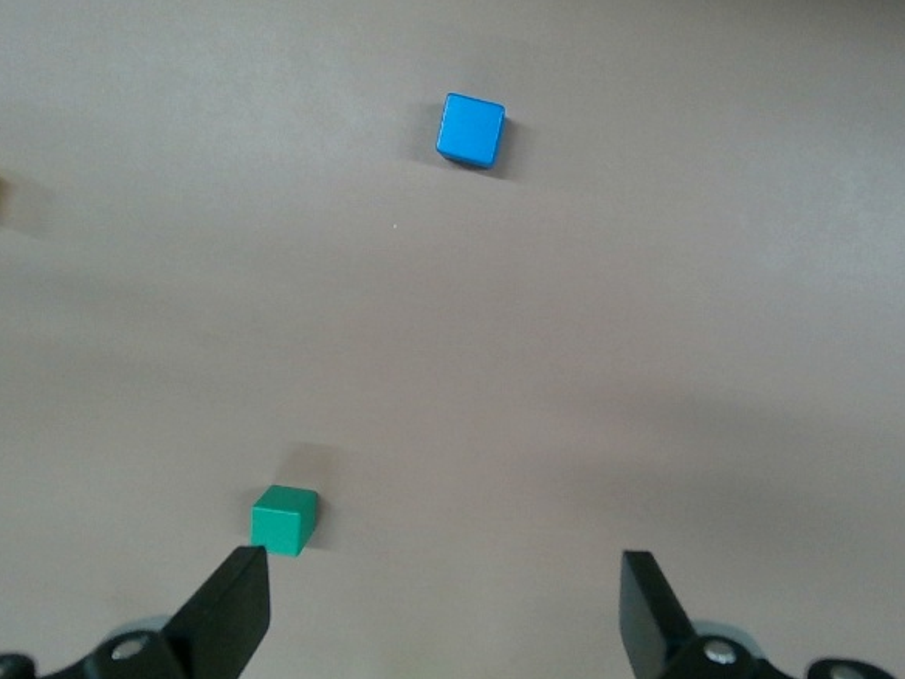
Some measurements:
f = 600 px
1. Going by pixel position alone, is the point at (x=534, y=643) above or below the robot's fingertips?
below
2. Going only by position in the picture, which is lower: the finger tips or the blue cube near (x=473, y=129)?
the finger tips
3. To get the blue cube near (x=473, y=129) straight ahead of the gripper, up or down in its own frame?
up
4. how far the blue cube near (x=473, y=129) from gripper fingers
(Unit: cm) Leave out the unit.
42.2
